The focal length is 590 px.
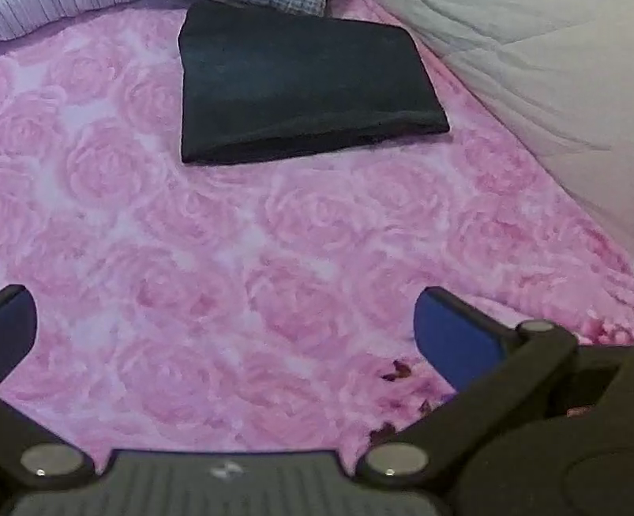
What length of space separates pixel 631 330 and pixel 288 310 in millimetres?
390

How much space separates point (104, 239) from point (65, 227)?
5.2 cm

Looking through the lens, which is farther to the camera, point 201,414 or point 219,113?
point 219,113

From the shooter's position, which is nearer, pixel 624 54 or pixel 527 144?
pixel 624 54

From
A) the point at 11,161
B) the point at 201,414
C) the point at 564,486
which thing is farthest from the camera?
the point at 11,161

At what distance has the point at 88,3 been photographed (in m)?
0.789

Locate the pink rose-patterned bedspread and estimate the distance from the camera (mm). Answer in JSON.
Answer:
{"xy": [53, 217], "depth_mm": 628}

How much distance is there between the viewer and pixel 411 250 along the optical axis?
64.8cm

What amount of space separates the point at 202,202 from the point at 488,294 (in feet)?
1.107

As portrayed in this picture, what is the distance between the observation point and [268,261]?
24.63 inches

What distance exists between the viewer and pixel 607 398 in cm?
7.7

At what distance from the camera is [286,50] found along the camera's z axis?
77.3 cm

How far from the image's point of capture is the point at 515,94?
0.754 meters

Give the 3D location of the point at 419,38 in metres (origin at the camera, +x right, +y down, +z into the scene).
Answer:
(0.168, -0.335, 0.865)

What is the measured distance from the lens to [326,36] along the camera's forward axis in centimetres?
79.8

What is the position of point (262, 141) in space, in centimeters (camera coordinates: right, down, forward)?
(-6.4, -13.9, 68.9)

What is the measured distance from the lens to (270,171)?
69.7 centimetres

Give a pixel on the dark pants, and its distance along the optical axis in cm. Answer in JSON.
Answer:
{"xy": [307, 82], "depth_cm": 74.2}

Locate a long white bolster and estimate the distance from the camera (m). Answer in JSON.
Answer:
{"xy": [583, 20], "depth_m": 0.638}

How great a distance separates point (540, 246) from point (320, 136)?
0.299 metres
